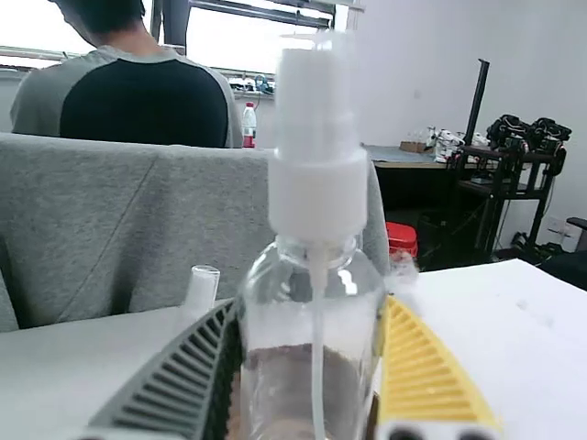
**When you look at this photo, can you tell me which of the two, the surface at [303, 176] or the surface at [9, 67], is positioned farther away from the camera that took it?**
The surface at [9, 67] is further away.

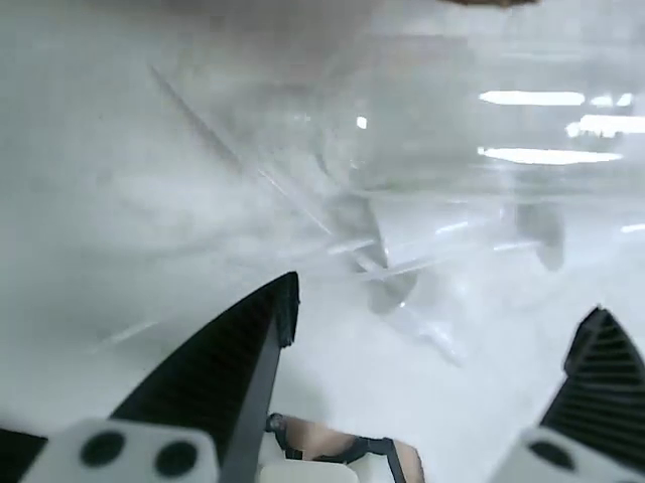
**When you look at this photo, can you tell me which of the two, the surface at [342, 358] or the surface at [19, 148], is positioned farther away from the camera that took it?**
The surface at [342, 358] is further away.

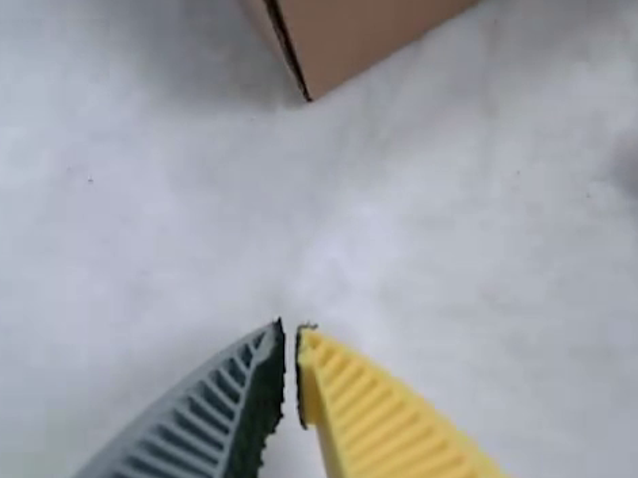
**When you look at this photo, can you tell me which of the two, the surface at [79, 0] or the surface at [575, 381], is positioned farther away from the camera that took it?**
The surface at [79, 0] is further away.

